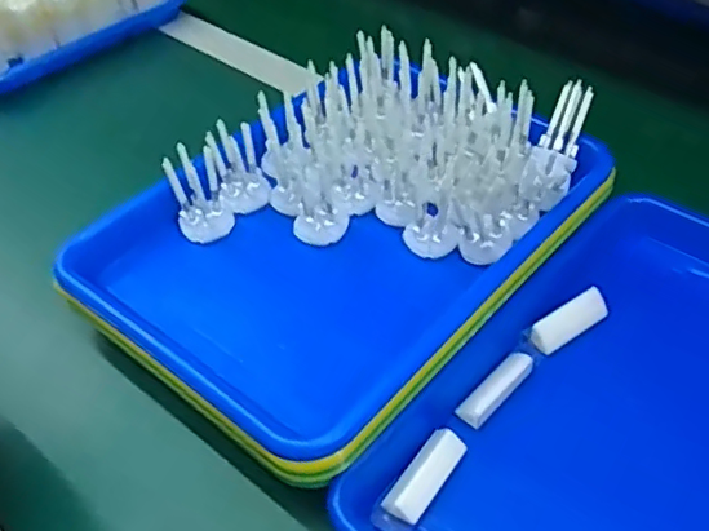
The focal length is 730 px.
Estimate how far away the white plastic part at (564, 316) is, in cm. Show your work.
Edges: (533, 345), (603, 298)
True size ~ 5.6 cm
Size in pixels = sqrt((603 - 533)**2 + (345 - 298)**2) = 84 px
Distance = focal length * true size / size in pixels = 730 * 5.6 / 84 = 48.7 cm
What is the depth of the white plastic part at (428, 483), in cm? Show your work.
Edges: (456, 434), (395, 518)
True size ~ 5.8 cm
Size in pixels = sqrt((456 - 395)**2 + (518 - 434)**2) = 104 px
Distance = focal length * true size / size in pixels = 730 * 5.8 / 104 = 40.7 cm
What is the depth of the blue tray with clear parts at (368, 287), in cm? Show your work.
Edges: (579, 79), (233, 439)
True size ~ 34.8 cm
Size in pixels = sqrt((579 - 233)**2 + (439 - 79)**2) = 499 px
Distance = focal length * true size / size in pixels = 730 * 34.8 / 499 = 50.9 cm
